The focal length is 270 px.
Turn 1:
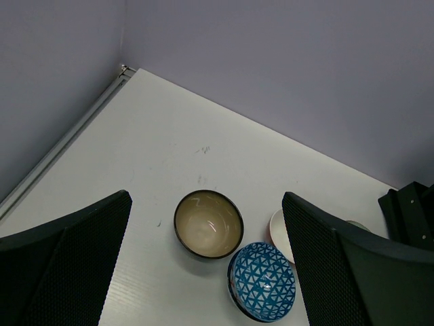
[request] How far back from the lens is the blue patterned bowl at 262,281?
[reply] roughly 464 millimetres
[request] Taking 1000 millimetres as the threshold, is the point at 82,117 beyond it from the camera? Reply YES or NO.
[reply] NO
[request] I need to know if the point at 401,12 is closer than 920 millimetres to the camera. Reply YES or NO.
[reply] YES
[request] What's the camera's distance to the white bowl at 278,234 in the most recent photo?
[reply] roughly 544 millimetres
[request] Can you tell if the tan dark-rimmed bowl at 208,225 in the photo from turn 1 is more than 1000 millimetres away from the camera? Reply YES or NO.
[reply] NO
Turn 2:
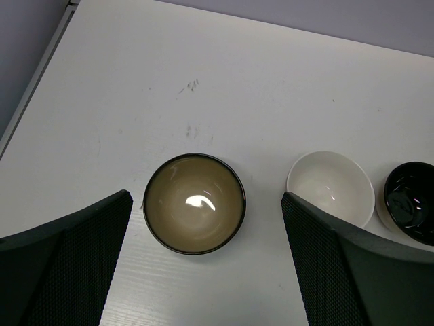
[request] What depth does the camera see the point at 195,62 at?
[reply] roughly 467 millimetres
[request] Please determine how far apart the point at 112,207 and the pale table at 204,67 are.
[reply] roughly 389 millimetres
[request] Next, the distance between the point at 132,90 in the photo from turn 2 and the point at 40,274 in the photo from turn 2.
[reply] roughly 407 millimetres
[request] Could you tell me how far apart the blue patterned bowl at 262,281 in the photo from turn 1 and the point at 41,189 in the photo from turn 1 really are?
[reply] roughly 414 millimetres
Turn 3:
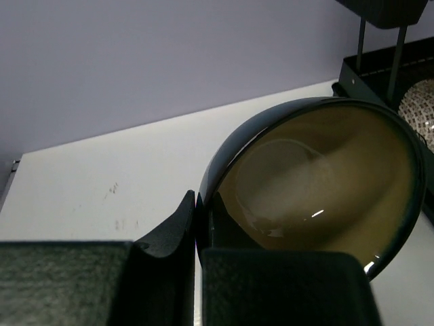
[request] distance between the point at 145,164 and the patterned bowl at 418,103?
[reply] roughly 501 millimetres
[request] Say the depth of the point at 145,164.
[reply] roughly 567 millimetres
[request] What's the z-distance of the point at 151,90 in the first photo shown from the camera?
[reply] roughly 678 millimetres
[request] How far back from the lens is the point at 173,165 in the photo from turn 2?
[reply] roughly 336 millimetres
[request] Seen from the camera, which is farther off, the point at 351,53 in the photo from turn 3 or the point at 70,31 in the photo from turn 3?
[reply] the point at 351,53 in the photo from turn 3
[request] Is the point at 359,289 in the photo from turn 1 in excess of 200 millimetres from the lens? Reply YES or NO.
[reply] NO
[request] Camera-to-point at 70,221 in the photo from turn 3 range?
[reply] roughly 508 millimetres
